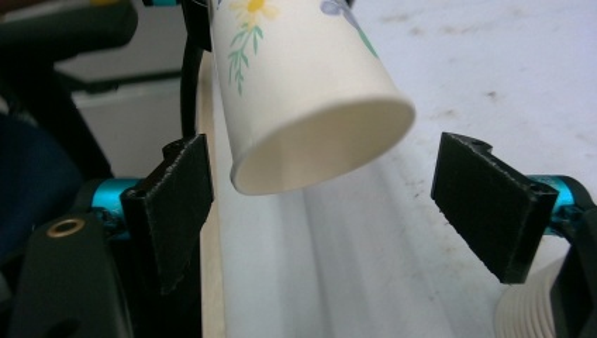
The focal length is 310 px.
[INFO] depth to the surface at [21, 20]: 363 mm
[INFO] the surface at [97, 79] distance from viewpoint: 1566 mm
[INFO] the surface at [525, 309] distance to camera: 143 mm
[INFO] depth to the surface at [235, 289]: 187 mm
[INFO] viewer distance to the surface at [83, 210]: 77 mm
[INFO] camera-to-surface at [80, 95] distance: 1497 mm
